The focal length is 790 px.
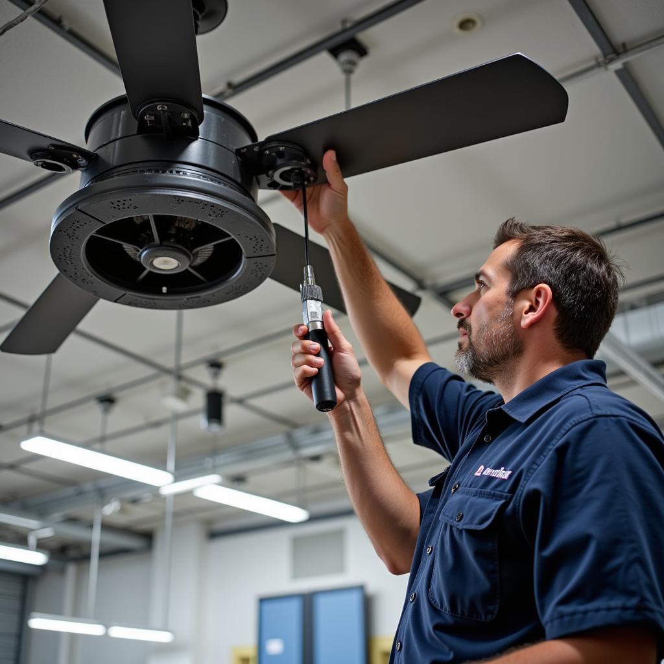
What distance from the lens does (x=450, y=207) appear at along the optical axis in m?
3.90

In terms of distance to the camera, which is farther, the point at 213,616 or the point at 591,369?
the point at 213,616

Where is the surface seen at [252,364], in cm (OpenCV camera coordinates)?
(-56, 23, 559)

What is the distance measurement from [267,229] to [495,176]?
2369 mm

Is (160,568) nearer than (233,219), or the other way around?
(233,219)

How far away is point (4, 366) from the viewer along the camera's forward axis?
546 cm

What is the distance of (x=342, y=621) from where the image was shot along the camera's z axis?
7.67 meters

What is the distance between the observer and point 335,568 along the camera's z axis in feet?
26.5

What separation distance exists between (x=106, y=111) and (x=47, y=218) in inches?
102

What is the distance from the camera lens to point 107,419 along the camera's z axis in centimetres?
649

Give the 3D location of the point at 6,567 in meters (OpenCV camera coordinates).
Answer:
(-3.97, 2.87, 9.65)

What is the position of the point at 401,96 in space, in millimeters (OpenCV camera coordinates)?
(117, -400, 1346)

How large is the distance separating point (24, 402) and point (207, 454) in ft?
5.94

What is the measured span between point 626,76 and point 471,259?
141 centimetres

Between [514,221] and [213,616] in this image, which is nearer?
[514,221]

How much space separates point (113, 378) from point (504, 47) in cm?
382

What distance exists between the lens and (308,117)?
3.40 m

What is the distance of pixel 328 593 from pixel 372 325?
652 centimetres

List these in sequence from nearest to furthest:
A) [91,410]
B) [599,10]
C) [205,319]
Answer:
1. [599,10]
2. [205,319]
3. [91,410]

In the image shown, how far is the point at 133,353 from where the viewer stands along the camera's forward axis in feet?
17.6

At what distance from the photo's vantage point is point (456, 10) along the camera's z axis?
9.34ft

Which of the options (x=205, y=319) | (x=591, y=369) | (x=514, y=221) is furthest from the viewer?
(x=205, y=319)

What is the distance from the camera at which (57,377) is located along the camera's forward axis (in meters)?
5.73
